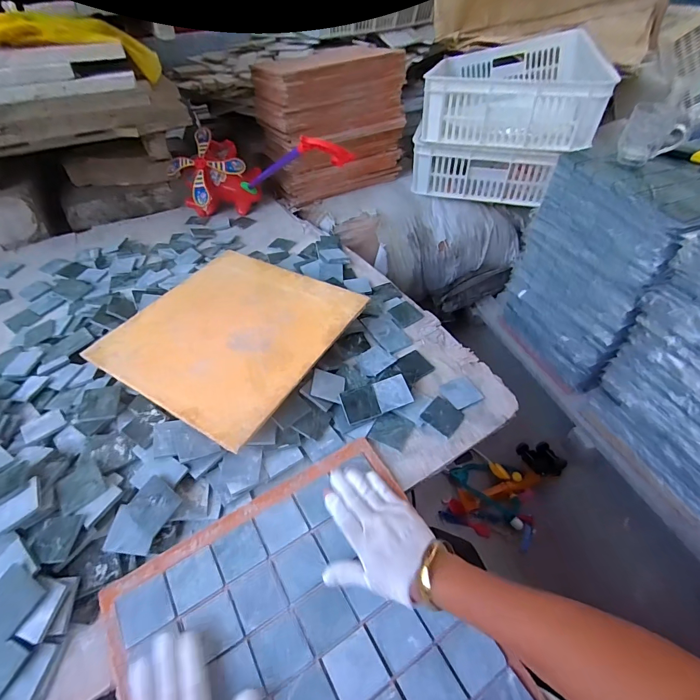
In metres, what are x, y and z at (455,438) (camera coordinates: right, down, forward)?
(0.145, 0.122, 0.527)

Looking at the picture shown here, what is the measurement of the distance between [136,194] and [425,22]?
3.736 ft

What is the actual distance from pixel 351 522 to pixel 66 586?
30.8 centimetres

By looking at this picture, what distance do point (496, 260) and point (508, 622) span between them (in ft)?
3.375

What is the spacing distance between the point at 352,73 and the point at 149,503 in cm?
97.1

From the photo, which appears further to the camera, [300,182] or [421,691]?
[300,182]

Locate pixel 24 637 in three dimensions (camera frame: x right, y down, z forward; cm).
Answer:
(-32.3, 28.5, 37.9)

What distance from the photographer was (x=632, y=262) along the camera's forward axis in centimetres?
76.6

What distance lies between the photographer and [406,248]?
105.9 centimetres

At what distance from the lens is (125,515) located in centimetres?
45.5

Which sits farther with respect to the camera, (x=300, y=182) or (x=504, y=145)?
(x=300, y=182)

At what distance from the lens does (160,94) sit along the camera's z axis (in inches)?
34.09

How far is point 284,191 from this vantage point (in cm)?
109.5

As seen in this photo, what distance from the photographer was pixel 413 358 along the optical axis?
62.2cm

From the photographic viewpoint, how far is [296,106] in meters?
0.906

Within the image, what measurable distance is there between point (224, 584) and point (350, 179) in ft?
3.338

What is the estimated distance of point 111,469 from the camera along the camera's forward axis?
0.489 meters

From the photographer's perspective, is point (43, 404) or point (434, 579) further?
point (43, 404)

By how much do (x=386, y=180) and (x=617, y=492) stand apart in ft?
3.436

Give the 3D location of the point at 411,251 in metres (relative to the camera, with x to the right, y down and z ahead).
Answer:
(0.172, -0.275, 1.068)

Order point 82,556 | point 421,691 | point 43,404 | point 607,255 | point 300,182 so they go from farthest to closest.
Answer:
point 300,182 > point 607,255 > point 43,404 > point 82,556 > point 421,691

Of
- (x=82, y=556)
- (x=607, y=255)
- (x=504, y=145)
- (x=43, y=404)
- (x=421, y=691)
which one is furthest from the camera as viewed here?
(x=504, y=145)

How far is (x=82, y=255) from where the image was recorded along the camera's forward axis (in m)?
0.898
